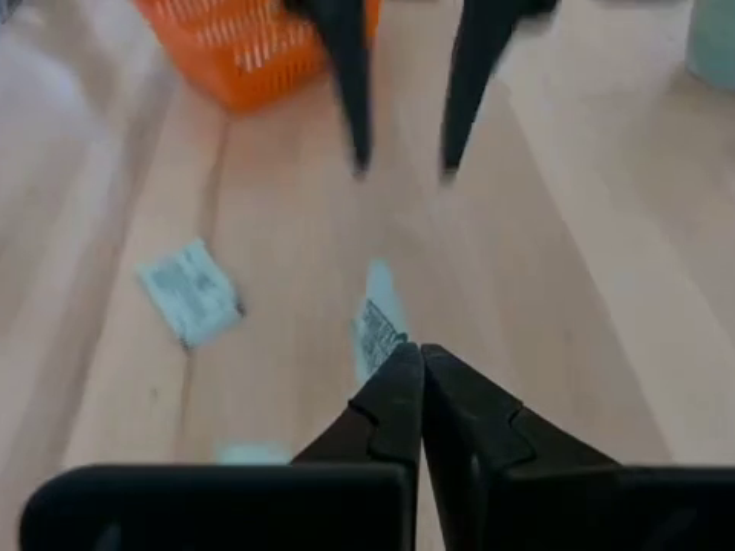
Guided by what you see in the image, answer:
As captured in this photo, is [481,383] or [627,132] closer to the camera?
[481,383]

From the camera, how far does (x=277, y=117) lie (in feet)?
1.096

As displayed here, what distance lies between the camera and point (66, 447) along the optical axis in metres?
0.202

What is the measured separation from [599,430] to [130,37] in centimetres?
45.5

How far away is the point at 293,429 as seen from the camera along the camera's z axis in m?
0.201

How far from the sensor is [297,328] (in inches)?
9.06

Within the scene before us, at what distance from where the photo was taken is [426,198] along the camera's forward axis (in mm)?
278

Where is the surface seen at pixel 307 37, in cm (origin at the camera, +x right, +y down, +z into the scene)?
(-4.0, -15.8, 32.9)

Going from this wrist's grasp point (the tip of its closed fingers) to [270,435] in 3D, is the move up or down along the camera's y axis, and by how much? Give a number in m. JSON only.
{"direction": "down", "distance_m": 0.045}

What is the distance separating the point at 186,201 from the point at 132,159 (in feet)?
0.199

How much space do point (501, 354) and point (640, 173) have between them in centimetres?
14.7

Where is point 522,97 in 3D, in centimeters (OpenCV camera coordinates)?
(10.4, -11.9, 33.1)

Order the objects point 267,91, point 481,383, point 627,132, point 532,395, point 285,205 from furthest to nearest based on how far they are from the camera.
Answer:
point 267,91 > point 627,132 > point 285,205 > point 532,395 > point 481,383

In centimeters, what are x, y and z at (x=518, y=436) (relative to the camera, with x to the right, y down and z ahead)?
(2.0, 2.1, 6.5)

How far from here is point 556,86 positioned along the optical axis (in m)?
0.336

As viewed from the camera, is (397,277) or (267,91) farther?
(267,91)

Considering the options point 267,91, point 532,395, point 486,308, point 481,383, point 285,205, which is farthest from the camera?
point 267,91

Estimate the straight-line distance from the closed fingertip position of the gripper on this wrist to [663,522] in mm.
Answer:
74

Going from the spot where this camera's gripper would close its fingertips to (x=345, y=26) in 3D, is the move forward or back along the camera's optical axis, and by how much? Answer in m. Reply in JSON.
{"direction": "forward", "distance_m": 0.021}

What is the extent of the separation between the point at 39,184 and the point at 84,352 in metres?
0.141

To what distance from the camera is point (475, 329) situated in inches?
8.82

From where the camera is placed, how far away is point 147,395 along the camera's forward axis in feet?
0.702

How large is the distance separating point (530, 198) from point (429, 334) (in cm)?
10.4

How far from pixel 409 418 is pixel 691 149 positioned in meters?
0.300

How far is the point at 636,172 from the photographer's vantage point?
0.280m

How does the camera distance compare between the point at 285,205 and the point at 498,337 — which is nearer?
the point at 498,337

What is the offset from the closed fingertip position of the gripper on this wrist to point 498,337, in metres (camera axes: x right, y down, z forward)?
(0.047, 0.008, 0.112)
